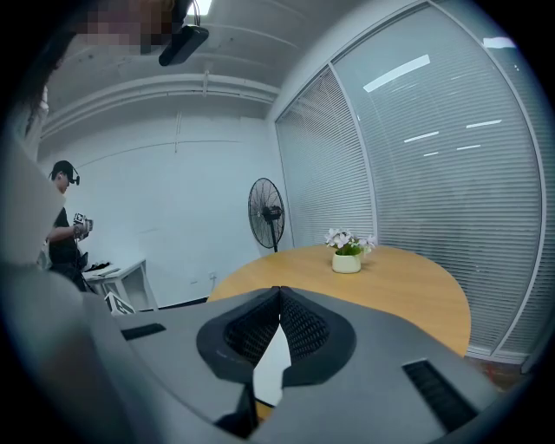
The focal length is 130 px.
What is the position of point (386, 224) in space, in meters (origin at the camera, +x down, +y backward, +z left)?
(0.013, -0.745, -0.721)

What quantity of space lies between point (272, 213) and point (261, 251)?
61.3cm

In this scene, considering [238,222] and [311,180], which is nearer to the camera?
[311,180]

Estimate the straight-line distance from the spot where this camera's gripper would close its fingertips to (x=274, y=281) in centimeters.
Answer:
47.3

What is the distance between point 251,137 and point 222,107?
70.9 centimetres

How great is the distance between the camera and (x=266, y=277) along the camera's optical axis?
0.575 m

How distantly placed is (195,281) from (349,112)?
2.349 meters

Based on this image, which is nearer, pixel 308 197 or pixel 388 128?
pixel 388 128

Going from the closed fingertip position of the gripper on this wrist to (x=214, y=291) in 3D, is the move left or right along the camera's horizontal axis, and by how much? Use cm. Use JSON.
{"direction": "left", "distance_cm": 26.4}

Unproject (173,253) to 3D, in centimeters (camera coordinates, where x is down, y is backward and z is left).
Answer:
(37.7, -129.4, 127.8)

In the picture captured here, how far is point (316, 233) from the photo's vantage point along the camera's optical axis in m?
1.352

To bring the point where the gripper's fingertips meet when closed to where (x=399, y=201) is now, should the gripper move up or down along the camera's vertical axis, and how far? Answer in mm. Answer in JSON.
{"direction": "up", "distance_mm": 182}

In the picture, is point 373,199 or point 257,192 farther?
point 257,192

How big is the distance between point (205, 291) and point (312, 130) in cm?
225.1

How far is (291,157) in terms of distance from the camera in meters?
1.508

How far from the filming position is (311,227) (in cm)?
140.8

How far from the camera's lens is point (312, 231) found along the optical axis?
141.1 cm

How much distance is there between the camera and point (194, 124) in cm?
138.7

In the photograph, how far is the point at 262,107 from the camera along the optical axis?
71.20 inches

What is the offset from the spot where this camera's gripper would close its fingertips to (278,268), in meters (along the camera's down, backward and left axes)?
(0.189, -0.557, -0.002)

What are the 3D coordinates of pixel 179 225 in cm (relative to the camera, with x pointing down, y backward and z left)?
(3.4, -134.2, 118.8)

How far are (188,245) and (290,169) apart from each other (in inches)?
61.55

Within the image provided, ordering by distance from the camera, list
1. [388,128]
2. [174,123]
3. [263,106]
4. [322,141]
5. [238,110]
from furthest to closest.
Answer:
[263,106] → [238,110] → [174,123] → [322,141] → [388,128]

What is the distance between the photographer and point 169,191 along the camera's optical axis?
1.289m

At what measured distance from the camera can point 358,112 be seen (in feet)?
2.358

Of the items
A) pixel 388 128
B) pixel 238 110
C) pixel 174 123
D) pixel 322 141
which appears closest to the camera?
pixel 388 128

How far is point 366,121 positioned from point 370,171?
0.372 meters
